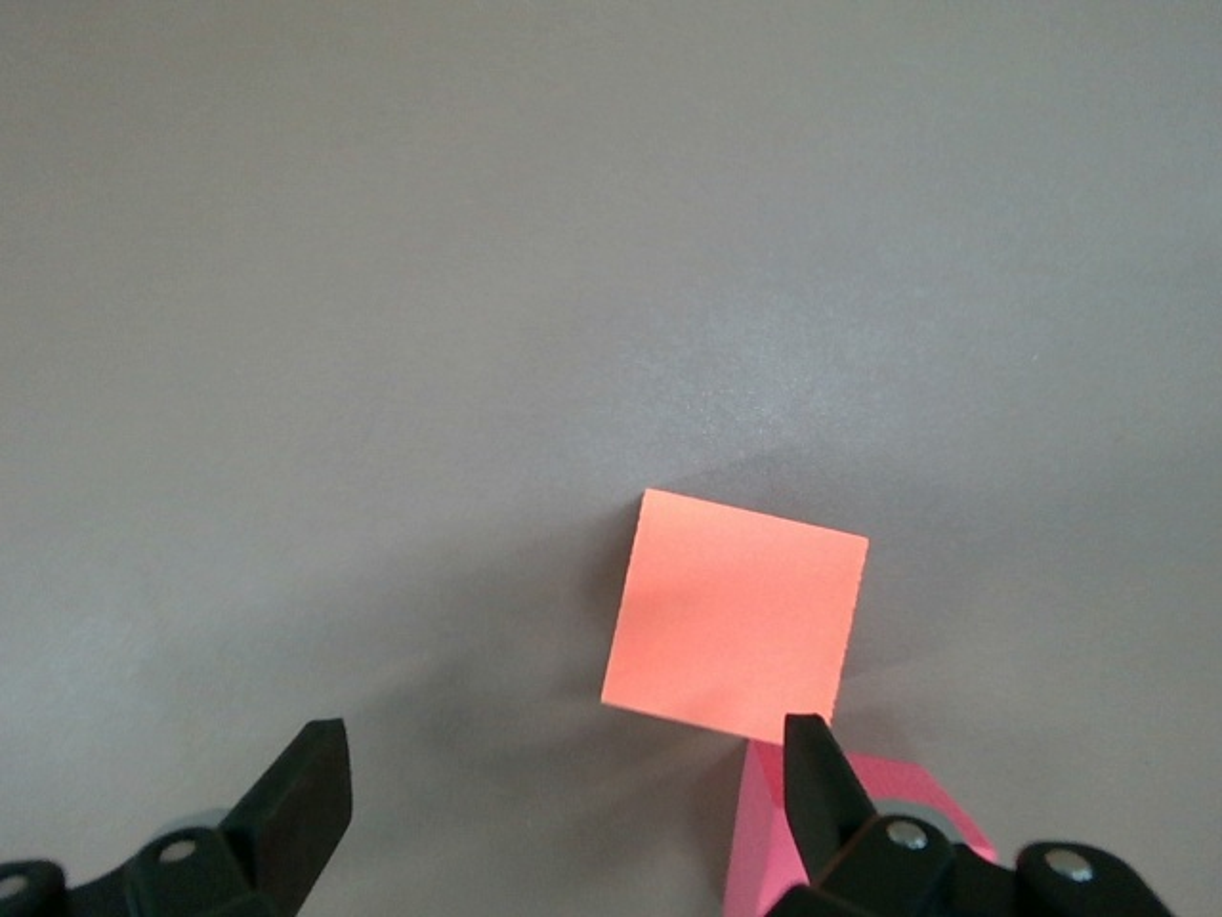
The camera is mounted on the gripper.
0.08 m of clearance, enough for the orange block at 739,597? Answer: yes
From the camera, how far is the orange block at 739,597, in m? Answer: 0.201 m
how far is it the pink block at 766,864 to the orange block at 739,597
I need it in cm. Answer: 7.3 cm
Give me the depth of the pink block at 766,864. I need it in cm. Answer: 19.9 cm
